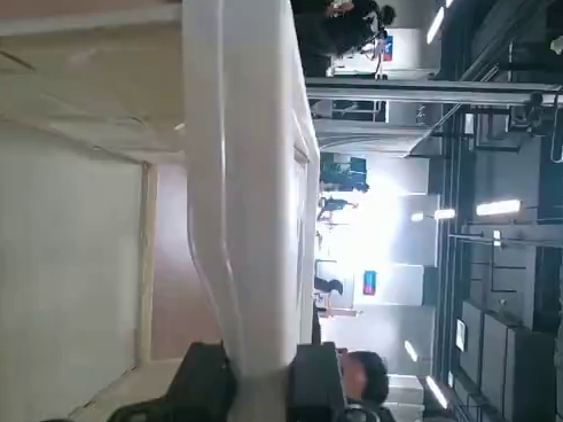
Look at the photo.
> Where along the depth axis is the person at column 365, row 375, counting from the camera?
It's 1.40 metres away.
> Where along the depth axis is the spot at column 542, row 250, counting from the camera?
It's 4.67 metres away.
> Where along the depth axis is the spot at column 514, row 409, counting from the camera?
It's 4.88 metres away.
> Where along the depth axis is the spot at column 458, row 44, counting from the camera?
It's 6.34 metres away.
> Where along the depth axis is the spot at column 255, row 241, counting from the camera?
It's 0.12 metres away.
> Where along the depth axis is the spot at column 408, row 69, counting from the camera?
It's 6.74 metres away.
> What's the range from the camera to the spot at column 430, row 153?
6.78 metres from the camera.
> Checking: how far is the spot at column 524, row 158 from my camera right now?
5.11 metres, roughly.
